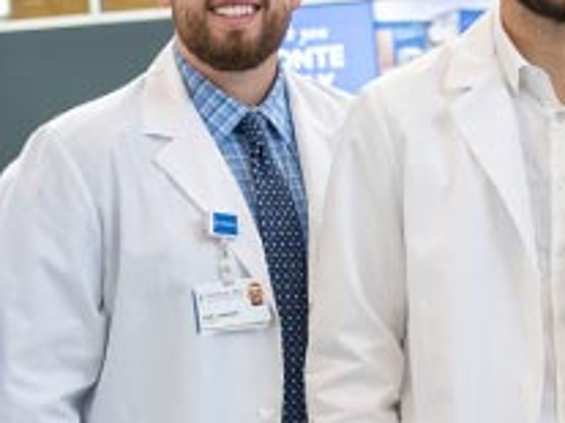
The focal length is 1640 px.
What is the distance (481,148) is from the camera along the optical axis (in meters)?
3.09

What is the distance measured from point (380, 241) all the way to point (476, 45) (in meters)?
0.44

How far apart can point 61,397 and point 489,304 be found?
2.88 ft

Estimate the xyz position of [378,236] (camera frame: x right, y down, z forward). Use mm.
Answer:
(182, 47, 3131)

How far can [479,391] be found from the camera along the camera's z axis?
9.83ft

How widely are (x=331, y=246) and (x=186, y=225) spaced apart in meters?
0.37

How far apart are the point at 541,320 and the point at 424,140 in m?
0.41

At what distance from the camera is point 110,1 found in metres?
15.0

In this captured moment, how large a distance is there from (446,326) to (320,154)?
2.27 feet

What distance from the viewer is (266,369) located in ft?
10.9

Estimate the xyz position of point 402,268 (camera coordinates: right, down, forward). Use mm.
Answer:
(230, 110, 3134)

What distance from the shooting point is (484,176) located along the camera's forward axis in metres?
3.08

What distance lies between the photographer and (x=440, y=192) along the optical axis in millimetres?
3091

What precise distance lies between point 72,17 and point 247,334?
1199 centimetres

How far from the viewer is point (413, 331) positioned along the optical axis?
3.09m

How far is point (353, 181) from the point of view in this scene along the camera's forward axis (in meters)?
3.15

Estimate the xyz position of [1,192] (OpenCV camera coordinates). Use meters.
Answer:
(-0.57, -0.04, 3.43)

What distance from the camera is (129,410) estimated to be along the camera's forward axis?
3.36 meters
